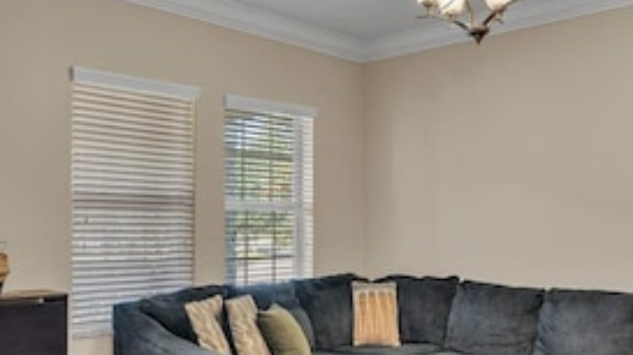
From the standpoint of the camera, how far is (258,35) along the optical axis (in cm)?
531

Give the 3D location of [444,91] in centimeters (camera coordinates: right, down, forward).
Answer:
(97, -65, 566)

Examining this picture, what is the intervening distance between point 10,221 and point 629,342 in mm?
3653

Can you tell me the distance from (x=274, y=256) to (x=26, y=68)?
2351mm

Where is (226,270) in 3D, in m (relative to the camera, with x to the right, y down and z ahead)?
(-0.67, 0.68, 4.95)

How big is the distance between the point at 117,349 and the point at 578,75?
3563 millimetres

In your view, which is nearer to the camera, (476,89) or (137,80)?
(137,80)

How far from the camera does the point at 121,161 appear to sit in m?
4.33

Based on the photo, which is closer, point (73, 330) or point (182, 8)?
point (73, 330)

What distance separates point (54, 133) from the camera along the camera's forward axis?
399 centimetres

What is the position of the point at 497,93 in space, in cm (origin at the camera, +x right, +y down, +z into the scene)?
(131, -59, 537)

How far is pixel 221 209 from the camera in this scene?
16.0 ft

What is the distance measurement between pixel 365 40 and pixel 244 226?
78.6 inches

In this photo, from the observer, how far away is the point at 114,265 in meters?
4.26

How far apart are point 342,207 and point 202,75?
1.73 m

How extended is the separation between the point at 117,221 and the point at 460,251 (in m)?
2.65

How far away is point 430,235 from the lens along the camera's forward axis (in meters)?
5.63

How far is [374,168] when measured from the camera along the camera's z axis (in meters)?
6.05

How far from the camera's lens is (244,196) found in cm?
516

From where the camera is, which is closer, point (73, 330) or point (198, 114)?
point (73, 330)

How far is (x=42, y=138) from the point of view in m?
3.93
